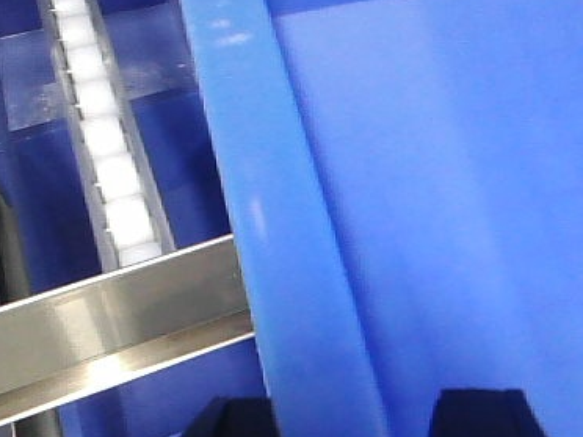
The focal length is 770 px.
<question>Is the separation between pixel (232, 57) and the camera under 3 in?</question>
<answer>no</answer>
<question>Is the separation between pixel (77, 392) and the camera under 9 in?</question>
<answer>no</answer>
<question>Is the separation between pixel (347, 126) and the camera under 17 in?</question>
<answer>yes</answer>
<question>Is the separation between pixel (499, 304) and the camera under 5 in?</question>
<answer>no</answer>
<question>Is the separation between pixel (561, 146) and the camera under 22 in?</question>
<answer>yes</answer>
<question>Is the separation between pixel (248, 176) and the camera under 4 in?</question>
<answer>no</answer>
